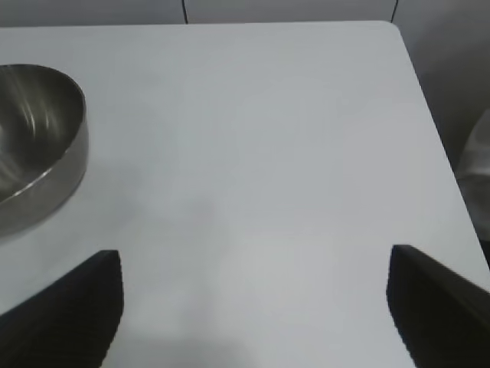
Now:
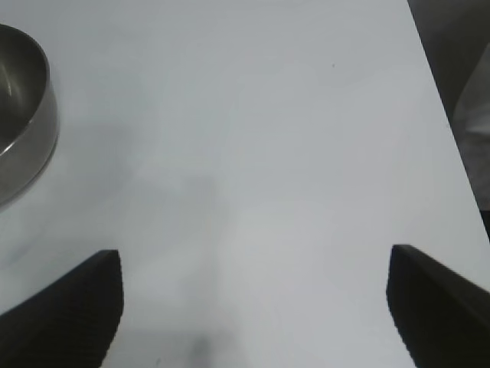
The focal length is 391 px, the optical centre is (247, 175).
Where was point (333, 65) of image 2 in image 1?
[336, 103]
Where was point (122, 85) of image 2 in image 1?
[143, 120]
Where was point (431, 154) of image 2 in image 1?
[429, 183]
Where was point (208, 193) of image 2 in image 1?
[222, 217]
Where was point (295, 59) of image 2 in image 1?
[301, 97]
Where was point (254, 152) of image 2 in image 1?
[264, 180]
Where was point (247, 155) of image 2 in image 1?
[258, 182]
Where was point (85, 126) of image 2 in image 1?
[110, 157]
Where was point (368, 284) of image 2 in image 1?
[372, 301]
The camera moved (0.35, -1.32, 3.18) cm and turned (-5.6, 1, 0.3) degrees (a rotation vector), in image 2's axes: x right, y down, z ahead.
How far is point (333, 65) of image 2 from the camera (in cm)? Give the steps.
In image 1: (336, 103)
Lens distortion: small
With the camera's turn undone = (336, 103) rotated by (5.6, -1, -0.3) degrees = (330, 63)
Shift in x = 330 - 333 = -3 px, too small to triangulate
Depth by eye ~ 48.2 cm
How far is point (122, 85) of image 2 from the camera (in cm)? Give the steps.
In image 1: (143, 120)
Lens distortion: small
With the camera's turn undone = (143, 120) rotated by (5.6, -1, -0.3) degrees = (133, 81)
Shift in x = 133 - 122 = 11 px
Pixels from centre = 133 - 247 = -114 px
Depth = (focal length * move right - pixels from centre * move ahead) / shift = (391 * 0.35 - (-114) * 3.18) / 11 = (136.85 - (-362.52)) / 11 = 499.37 / 11 = 45.4 cm
